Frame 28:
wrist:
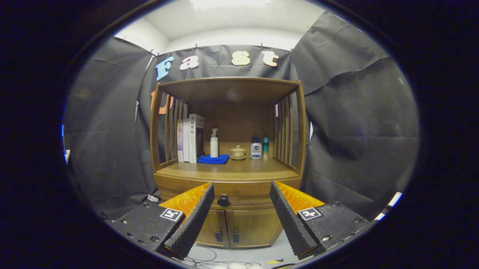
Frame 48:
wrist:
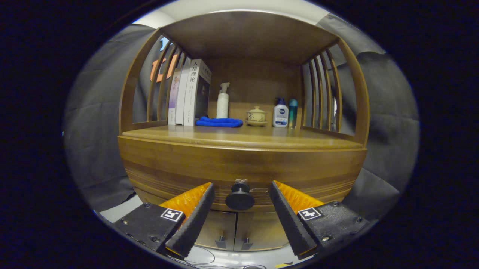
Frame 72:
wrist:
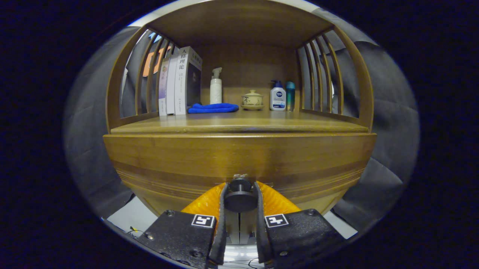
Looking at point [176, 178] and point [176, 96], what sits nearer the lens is point [176, 178].
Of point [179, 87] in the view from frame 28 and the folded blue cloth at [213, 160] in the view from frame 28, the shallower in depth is point [179, 87] in the view from frame 28.
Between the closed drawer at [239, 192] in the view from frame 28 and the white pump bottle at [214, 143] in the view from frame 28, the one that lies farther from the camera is the white pump bottle.
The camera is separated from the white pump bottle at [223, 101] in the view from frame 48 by 44.7 cm.
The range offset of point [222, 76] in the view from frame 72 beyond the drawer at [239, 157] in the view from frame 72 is 28.2 cm.
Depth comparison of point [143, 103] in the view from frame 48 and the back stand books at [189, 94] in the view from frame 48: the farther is point [143, 103] in the view from frame 48.
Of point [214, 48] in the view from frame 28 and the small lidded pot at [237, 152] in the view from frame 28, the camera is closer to the small lidded pot at [237, 152] in the view from frame 28.
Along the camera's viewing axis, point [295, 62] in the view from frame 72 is 40.0 cm out.
